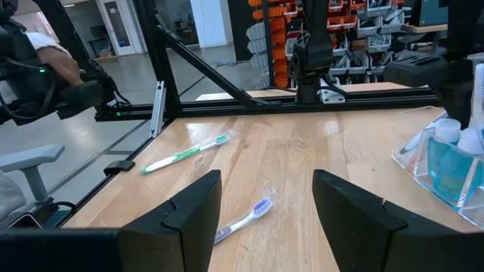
Prompt: Work out how far the gripper fingertips are from the white cap near [448, 125]. Report lengths in inches. A rough figure will do. Don't use digits.
Response: Eleven inches.

Prompt: Work out how far the gripper fingertips are from the toothbrush near [190, 152]. Report lengths in inches. A rough figure will do. Don't use digits.
Response: Sixteen inches.

